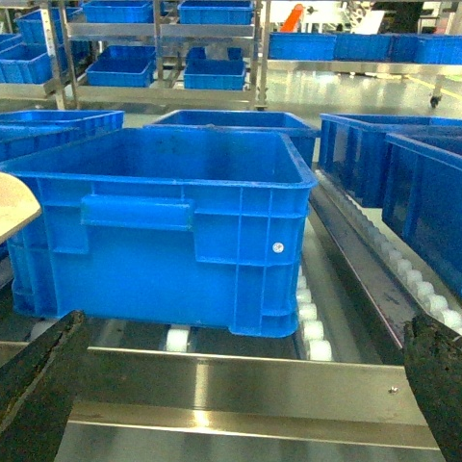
Query: How far to the left or right of where the gripper is pointing is the blue crate at (171,221), in centimeters? Answer in JSON. Positive means right.
Result: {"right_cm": -4.4}
Query: Along the gripper's pointing direction, how far is the fingertip plane from the blue crate at (171,221), in centimeters? Answer in JSON.
Result: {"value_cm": 22.9}
